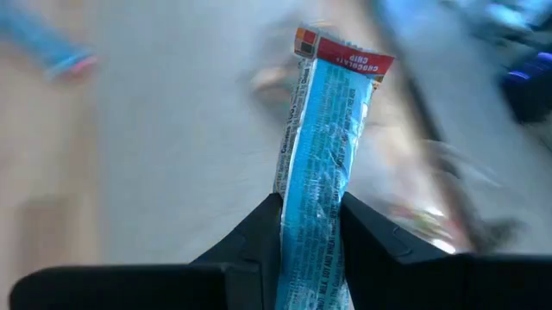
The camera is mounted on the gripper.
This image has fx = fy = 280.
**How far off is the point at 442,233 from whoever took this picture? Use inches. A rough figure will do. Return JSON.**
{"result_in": 15}

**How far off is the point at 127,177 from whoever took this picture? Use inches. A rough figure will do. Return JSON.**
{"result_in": 10}

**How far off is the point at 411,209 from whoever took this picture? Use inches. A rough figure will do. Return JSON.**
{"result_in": 14}

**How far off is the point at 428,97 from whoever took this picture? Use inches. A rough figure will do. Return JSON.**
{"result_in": 19}

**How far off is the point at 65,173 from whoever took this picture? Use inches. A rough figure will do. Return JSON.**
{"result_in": 9}

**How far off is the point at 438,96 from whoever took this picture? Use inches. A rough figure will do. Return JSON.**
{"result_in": 20}

